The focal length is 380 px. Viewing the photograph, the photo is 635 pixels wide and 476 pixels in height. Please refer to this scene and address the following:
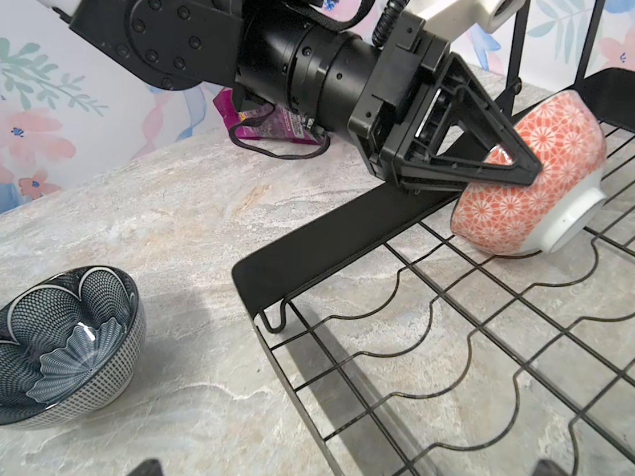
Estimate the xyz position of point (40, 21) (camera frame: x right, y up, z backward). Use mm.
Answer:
(-325, 238, -505)

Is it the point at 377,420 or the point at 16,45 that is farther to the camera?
the point at 16,45

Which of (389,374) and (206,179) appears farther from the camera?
(206,179)

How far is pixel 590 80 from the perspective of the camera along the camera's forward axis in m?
0.358

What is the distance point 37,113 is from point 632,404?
2.259ft

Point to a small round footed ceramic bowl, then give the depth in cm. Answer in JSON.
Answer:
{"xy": [559, 138], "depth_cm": 22.8}

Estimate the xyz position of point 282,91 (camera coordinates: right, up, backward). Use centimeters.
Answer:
(-2.1, 8.7, -25.8)

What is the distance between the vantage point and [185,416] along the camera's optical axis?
27.0 centimetres

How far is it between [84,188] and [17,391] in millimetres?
307

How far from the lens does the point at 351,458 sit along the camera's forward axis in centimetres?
22.4

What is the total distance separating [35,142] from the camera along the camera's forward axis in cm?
56.0

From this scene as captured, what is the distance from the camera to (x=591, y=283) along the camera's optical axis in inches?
10.41

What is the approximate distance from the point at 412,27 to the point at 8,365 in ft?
1.117

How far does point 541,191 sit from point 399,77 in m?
0.109

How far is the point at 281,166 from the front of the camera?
18.96 inches

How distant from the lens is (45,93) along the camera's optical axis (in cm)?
54.0

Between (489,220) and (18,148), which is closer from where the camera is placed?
(489,220)

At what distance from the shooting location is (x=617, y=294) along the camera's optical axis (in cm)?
25.4
